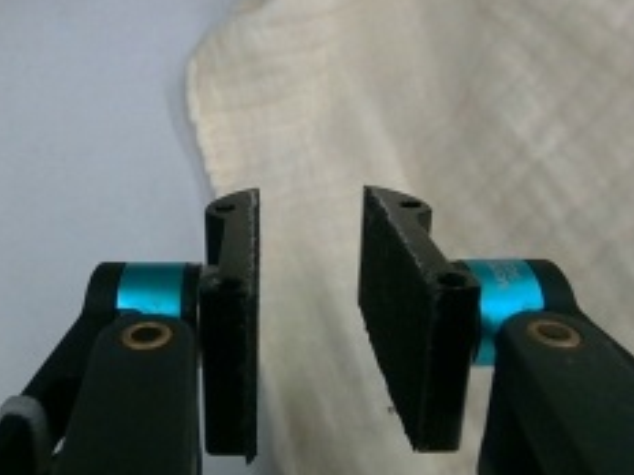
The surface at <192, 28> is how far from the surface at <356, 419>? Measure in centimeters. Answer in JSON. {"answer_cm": 14}
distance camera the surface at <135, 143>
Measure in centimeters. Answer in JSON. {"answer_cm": 17}
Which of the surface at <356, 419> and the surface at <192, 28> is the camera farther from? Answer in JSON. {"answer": "surface at <192, 28>"}
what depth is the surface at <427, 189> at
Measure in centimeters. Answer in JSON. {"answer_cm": 16}
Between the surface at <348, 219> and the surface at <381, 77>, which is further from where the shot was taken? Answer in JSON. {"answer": "surface at <381, 77>"}
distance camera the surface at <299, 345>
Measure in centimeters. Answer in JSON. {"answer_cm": 14}
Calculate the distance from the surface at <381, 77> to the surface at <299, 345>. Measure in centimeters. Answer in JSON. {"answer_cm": 9}
